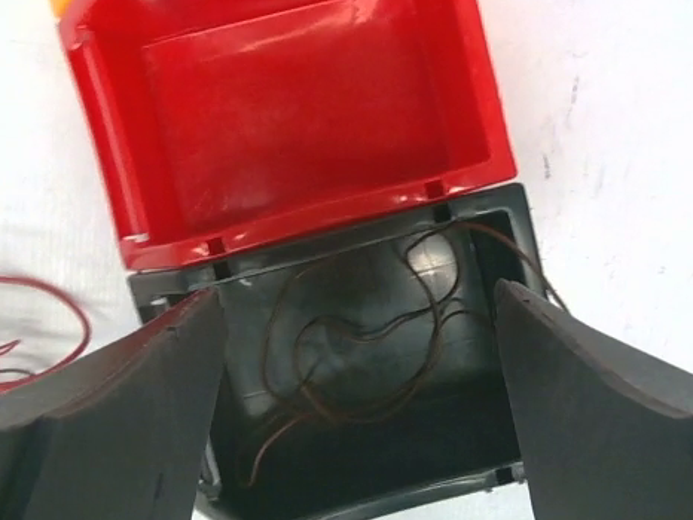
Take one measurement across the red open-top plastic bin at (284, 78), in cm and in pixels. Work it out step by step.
Real size ≈ 17.2 cm
Edge pixels: (91, 127), (482, 32)
Apparent size = √((482 - 91)² + (127 - 32)²) = 402 px
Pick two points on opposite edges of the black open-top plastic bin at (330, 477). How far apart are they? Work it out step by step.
Real size ≈ 11.6 cm
Edge pixels: (326, 233), (393, 512)
Apparent size = √((393 - 326)² + (512 - 233)²) = 287 px
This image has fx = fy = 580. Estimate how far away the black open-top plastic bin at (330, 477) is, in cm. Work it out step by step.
Depth = focal length × real size / apparent size = 580 × 11.6 / 287 = 23.4 cm
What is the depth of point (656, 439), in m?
0.067
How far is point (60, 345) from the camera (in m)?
0.305
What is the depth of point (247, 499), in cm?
25.9
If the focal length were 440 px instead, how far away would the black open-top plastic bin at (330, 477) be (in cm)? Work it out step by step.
Depth = focal length × real size / apparent size = 440 × 11.6 / 287 = 17.8 cm
